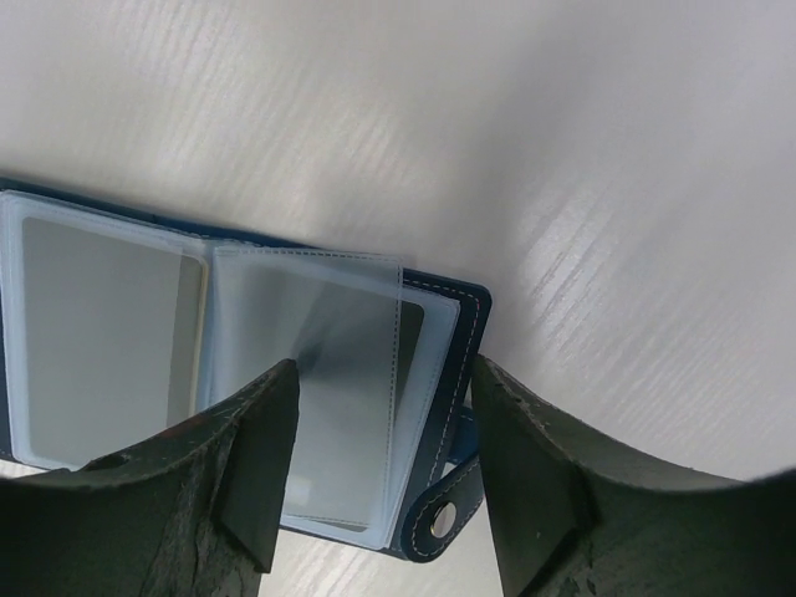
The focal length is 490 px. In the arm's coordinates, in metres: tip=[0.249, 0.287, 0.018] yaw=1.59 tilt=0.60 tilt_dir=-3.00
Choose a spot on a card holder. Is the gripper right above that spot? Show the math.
Card holder: pixel (438, 326)
Going straight down, the gripper lands at: (385, 368)
Offset right in the picture ≈ 0.016 m
Offset up in the picture ≈ 0.015 m
Picture right, in the arm's axes = (cos(yaw), sin(yaw)) = (cos(1.59), sin(1.59)) = (-0.019, 1.000)
Picture up, in the arm's axes = (-sin(yaw), cos(yaw)) = (-1.000, -0.019)
Move = offset right × picture right + offset up × picture up = 0.016 × (-0.019, 1.000) + 0.015 × (-1.000, -0.019) = (-0.015, 0.016) m
Goal = tip + move = (0.249, 0.287) + (-0.015, 0.016) = (0.234, 0.303) m
Length of the move = √((-0.015)² + 0.016²) = 0.022 m
Lined up (within 0.02 m)? 0.022 ≥ 0.02, so no
